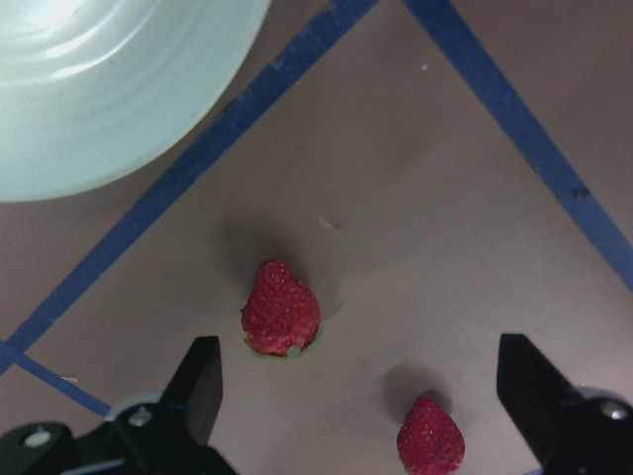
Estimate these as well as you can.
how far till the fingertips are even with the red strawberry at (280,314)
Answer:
1.1cm
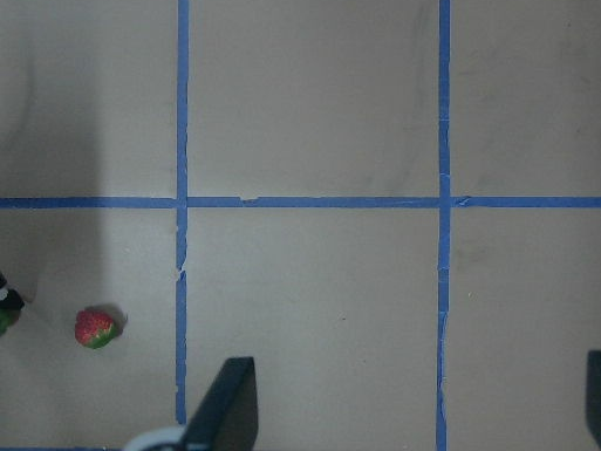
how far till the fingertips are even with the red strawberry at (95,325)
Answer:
31.3cm
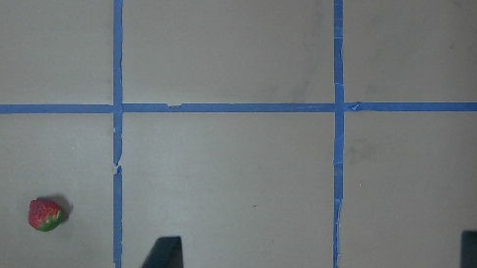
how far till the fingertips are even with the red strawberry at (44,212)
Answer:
31.2cm
